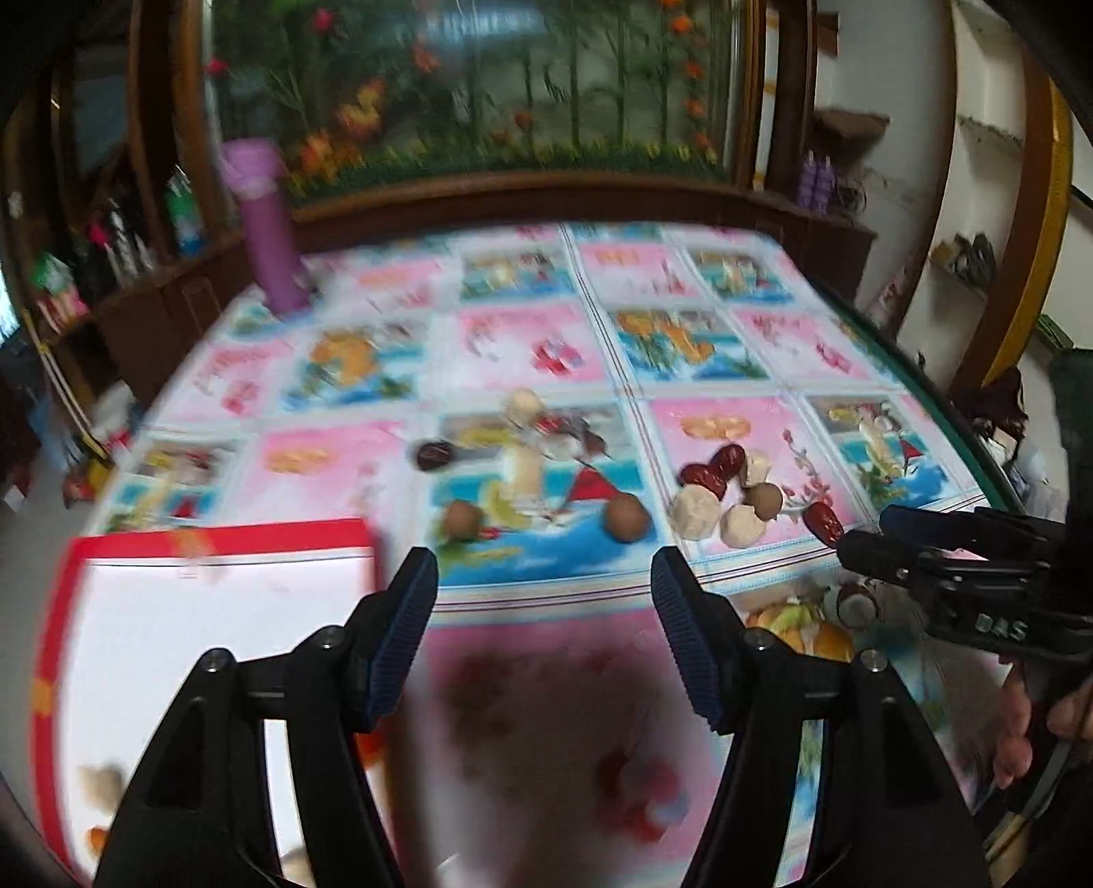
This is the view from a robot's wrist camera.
If the round brown fruit at (628,522) slid into the purple bottle at (825,177), which way would the purple bottle at (825,177) get knocked from the camera's view, left or right? right
If a sideways scanning beam hits the round brown fruit at (628,522) after the purple bottle at (825,177), is it travelling toward the left or right? left
If the two objects were slid sideways until they lined up along the camera's line of sight, which would be blocked from view, the dark wrinkled fruit at (692,473) or the purple bottle at (825,177)? the purple bottle
Suppose the image is rotated 180 degrees. Which of the purple bottle at (825,177) or the dark wrinkled fruit at (692,473) would end up nearer the bottom edge? the purple bottle
Scanning the photo bottom row first and moving up, which gets encountered later, the purple bottle at (825,177) or the dark wrinkled fruit at (692,473)? the purple bottle
